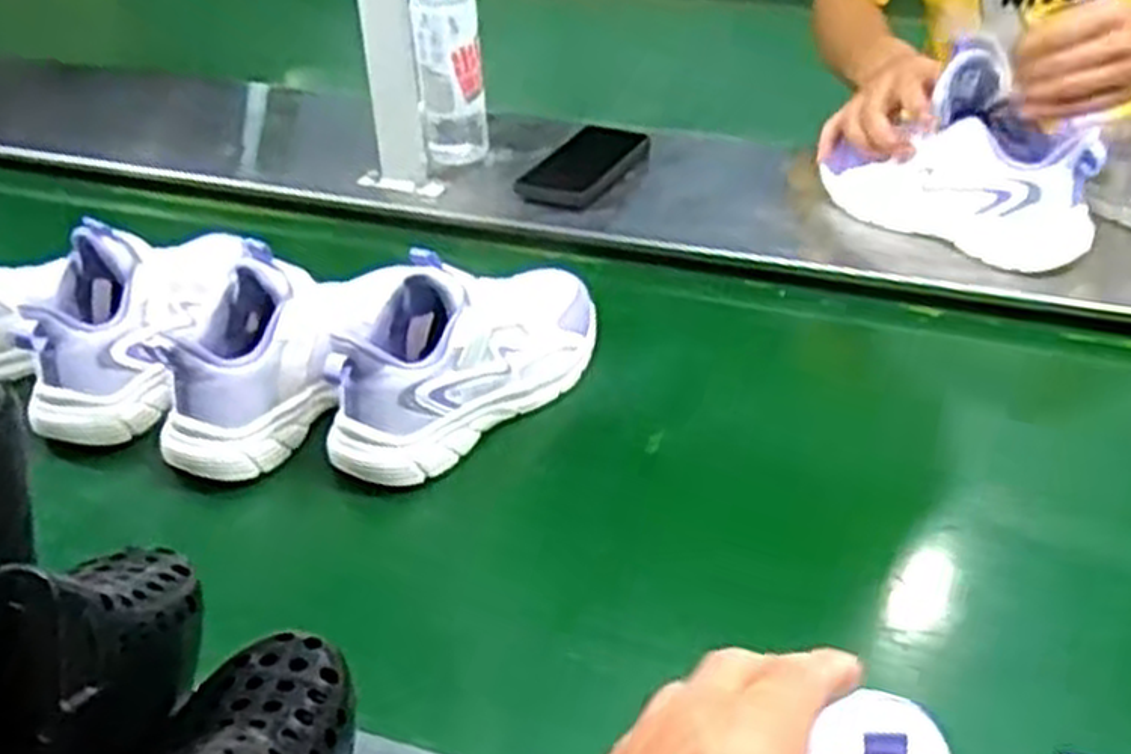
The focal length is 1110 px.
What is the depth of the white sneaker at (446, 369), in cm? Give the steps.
Edges: (328, 360), (591, 360)
Physical size across the view ≈ 19.3 cm
Size in the image = 591 - 328 = 263 px
Distance = focal length × physical size / size in the image = 1110 × 19.3 / 263 = 81.5 cm
